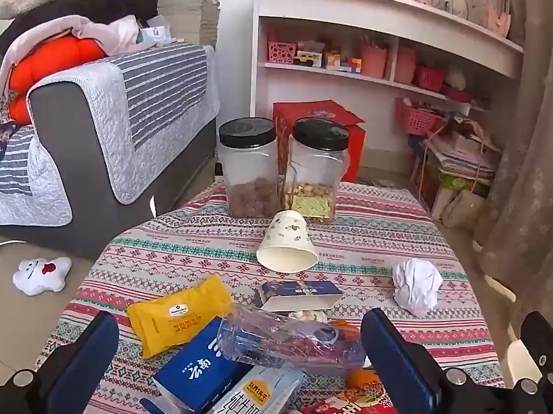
- Okay, the yellow wrapper versus the tipped paper cup: which one's closer to the camera?
- The yellow wrapper
- Okay, the flattened small blue box versus the beige milk carton at (246, 411): which one's closer to the camera?
- The beige milk carton
- Okay, the sofa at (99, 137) versus the blue milk carton at (197, 372): which one's closer to the camera?
- The blue milk carton
- Okay, the patterned tablecloth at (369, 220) versus the crumpled white paper ball: which one's closer to the camera?
- The crumpled white paper ball
